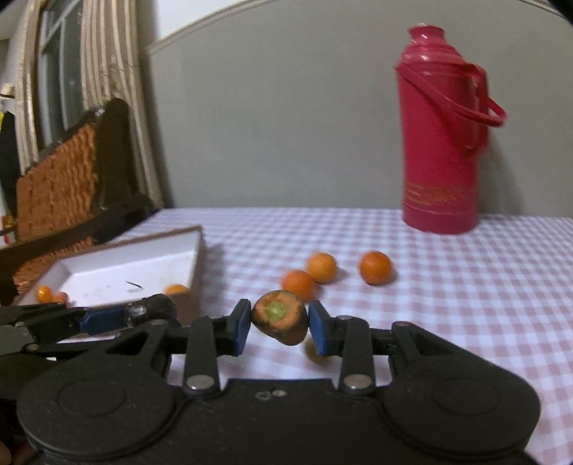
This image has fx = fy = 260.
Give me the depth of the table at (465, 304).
About 23.6 centimeters.

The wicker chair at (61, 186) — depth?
About 76.9 centimeters.

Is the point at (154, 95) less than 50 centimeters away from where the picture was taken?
No.

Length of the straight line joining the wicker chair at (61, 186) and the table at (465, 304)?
About 122.3 centimeters.

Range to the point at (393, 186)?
About 53.6 centimeters.

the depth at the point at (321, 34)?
About 45.3 centimeters.

